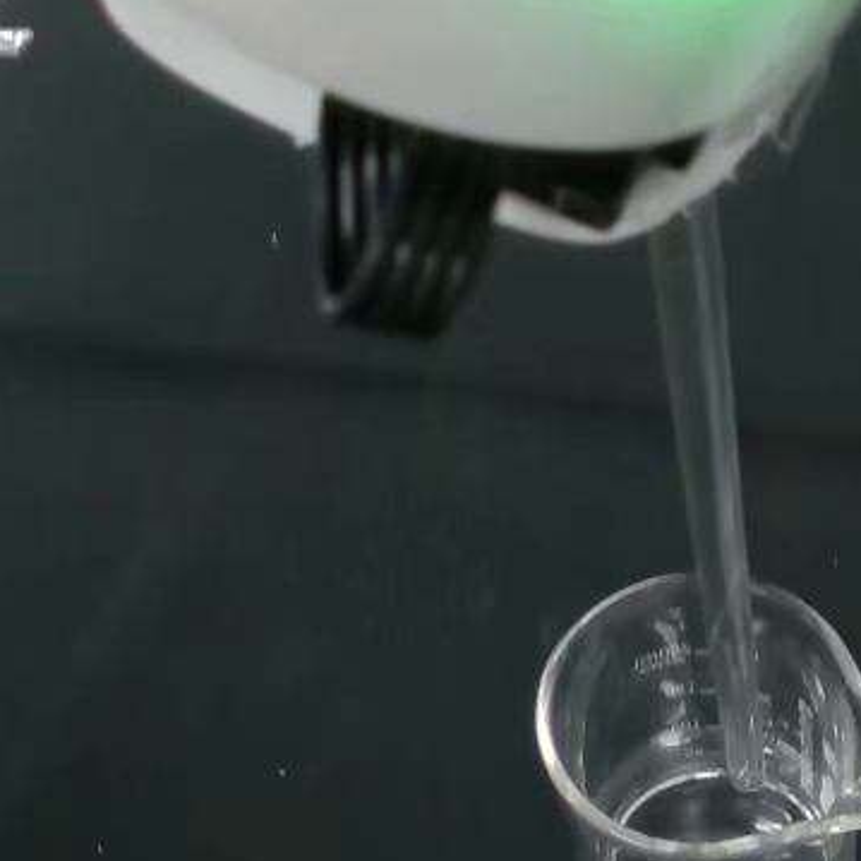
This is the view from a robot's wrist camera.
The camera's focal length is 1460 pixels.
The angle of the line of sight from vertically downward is 44 degrees.
